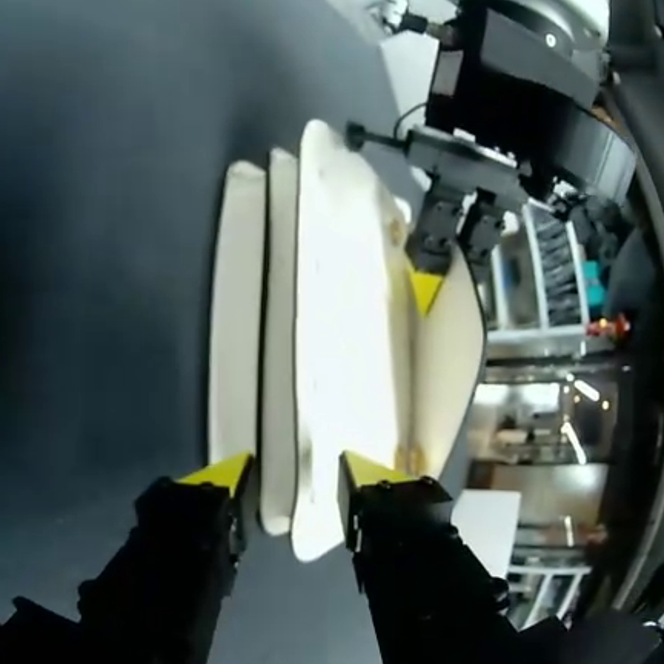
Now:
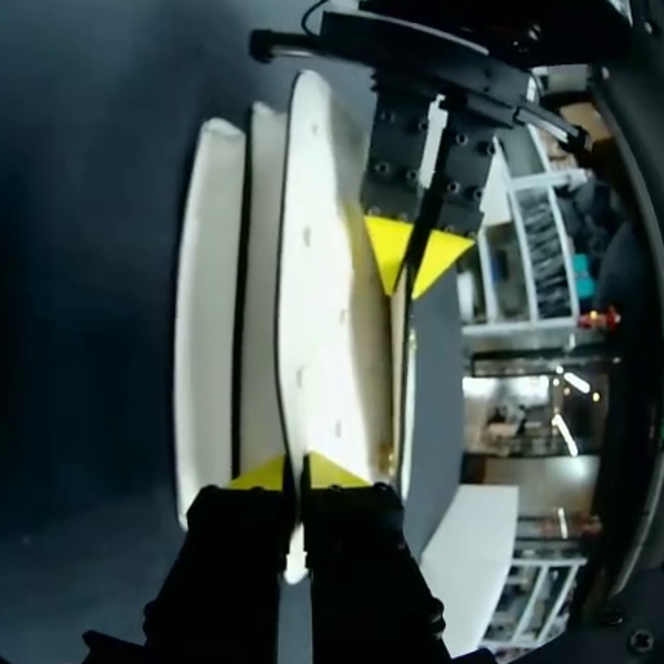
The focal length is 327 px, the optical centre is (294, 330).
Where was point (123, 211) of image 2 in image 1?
[162, 243]
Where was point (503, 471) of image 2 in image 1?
[510, 477]
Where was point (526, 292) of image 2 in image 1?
[537, 299]
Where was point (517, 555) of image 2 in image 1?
[520, 562]
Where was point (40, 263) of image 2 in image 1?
[93, 289]
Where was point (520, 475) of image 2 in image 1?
[527, 482]
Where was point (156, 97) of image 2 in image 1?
[184, 134]
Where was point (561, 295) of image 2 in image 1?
[571, 303]
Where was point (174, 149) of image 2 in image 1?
[203, 184]
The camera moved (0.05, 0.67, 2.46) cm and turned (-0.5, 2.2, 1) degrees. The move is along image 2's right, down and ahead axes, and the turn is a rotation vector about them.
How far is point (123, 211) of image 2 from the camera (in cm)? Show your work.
Match in image 1: (162, 243)
Lens distortion: too large to triangulate
Depth by eye ≈ 10.8 cm
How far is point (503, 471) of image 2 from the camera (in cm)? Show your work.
Match in image 1: (510, 477)
Lens distortion: too large to triangulate
Depth by eye ≈ 312.7 cm
